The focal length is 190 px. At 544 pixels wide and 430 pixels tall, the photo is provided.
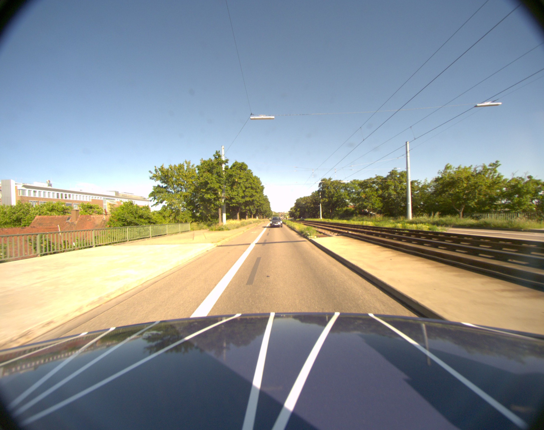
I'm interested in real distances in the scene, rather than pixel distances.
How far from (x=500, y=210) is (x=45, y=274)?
35.5 metres

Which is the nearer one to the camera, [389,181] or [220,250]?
[220,250]

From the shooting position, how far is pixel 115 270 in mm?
6095

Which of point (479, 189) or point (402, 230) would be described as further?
point (479, 189)

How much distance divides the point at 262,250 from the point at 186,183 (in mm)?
23813

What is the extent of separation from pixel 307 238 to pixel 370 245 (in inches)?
195

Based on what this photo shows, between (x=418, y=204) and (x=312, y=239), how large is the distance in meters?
32.6

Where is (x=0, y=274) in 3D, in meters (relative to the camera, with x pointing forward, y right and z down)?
(5.84, -8.35, 1.75)

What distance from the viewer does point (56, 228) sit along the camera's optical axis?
26.9 meters

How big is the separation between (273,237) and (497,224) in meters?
17.8

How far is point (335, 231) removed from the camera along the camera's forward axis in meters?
17.0

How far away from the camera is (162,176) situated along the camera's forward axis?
25.1 m

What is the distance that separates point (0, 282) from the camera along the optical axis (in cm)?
509

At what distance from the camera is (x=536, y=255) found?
18.0ft

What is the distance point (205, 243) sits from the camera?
11.9 m

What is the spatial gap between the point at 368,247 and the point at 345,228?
37.1ft

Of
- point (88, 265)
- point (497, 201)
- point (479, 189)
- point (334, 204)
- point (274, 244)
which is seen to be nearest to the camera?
point (88, 265)

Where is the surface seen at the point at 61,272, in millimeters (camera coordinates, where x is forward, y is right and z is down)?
(6029, -6669, 1730)

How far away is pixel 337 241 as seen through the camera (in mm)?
10539

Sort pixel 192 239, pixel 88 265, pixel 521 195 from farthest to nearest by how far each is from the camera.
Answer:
pixel 521 195 → pixel 192 239 → pixel 88 265

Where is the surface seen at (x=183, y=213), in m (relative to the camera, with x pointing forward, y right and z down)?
(26.48, -12.37, -0.51)

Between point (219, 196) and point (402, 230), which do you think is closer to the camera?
point (402, 230)

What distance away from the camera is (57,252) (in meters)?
8.74
